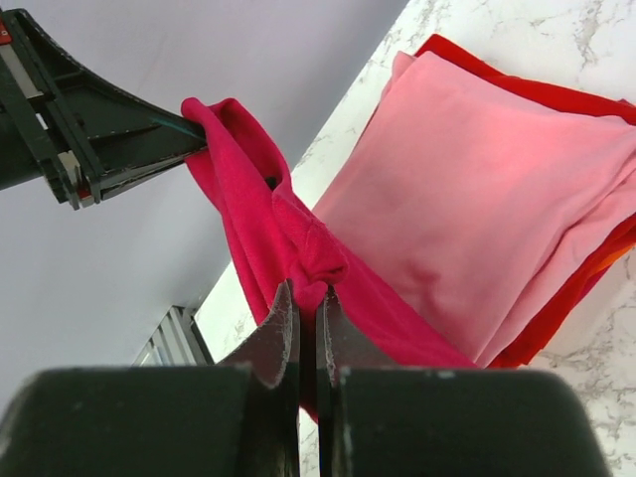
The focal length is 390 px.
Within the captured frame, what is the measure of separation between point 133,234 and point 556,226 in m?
0.500

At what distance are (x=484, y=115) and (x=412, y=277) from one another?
0.441ft

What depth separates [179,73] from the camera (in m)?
0.449

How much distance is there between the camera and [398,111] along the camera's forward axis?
0.342 m

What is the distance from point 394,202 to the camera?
1.081ft

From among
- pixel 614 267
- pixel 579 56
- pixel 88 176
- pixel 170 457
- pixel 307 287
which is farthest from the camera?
pixel 579 56

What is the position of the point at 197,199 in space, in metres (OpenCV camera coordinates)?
(-0.171, -0.058, 0.558)

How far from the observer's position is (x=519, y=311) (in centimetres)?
24.3

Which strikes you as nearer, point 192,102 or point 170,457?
point 170,457

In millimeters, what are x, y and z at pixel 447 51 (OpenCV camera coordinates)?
(118, -170, 348)

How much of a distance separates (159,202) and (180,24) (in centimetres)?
22.3

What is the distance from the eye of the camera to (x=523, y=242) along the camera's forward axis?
0.245 m

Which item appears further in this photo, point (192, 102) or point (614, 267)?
point (614, 267)

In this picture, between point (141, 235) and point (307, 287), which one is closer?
point (307, 287)

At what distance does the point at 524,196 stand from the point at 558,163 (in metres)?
0.028

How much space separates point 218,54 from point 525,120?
35.3 cm

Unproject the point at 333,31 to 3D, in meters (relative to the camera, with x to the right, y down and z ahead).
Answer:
(0.023, -0.281, 0.521)

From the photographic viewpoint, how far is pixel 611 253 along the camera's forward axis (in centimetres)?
25.1

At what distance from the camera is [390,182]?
337 mm

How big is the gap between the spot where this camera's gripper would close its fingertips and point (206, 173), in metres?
0.146

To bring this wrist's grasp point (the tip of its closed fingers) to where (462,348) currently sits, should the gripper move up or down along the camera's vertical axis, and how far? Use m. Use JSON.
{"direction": "down", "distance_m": 0.051}

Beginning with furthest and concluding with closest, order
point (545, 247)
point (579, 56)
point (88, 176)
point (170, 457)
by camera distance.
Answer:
point (579, 56) → point (545, 247) → point (88, 176) → point (170, 457)

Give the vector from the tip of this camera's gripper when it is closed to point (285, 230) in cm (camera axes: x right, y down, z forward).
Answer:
(-1.0, -2.4, 0.6)

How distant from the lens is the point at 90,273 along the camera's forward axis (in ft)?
1.755

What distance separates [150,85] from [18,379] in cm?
47.2

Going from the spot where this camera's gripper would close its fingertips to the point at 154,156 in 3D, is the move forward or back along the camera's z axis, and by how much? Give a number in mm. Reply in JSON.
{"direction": "forward", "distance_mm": 93}

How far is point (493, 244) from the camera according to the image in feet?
0.856
